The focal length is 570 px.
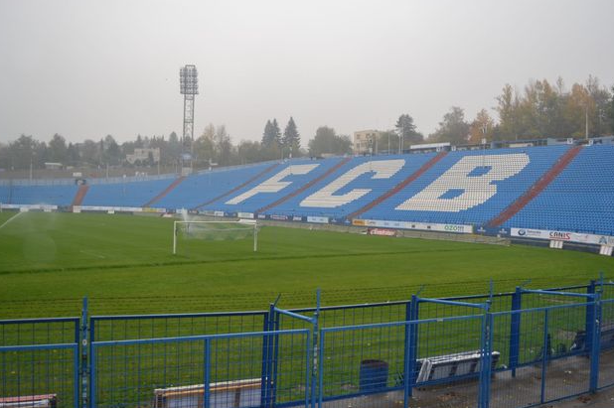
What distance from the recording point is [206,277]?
2229 cm

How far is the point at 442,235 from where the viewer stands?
4424 cm

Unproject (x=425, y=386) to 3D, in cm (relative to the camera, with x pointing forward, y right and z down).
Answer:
(862, 179, 275)

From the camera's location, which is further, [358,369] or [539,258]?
[539,258]

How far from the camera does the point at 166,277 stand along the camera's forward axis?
72.3 ft

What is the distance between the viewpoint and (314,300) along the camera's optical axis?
16.9 meters

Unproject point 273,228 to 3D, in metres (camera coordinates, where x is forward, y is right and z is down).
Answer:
(51.50, -2.99, 2.23)

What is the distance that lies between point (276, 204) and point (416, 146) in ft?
64.7

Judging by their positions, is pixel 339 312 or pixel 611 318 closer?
pixel 611 318

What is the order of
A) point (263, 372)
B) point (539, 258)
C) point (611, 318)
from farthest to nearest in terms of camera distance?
point (539, 258)
point (611, 318)
point (263, 372)

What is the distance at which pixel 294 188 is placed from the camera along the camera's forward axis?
69323 millimetres

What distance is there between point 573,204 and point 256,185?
140 ft

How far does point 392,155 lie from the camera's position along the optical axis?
225 feet

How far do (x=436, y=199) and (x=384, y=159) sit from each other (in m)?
17.1

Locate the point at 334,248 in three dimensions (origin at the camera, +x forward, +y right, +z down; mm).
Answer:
(34598, 1653, 2703)

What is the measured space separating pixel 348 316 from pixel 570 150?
45.9 metres

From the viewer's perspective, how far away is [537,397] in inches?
338

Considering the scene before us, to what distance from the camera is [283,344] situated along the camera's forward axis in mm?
10354

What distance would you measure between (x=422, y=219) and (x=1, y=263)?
33.0 meters

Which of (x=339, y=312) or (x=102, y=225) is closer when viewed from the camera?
(x=339, y=312)

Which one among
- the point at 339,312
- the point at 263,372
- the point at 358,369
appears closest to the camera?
the point at 263,372

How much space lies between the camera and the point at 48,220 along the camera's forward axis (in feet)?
190

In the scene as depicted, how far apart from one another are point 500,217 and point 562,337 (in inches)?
1352
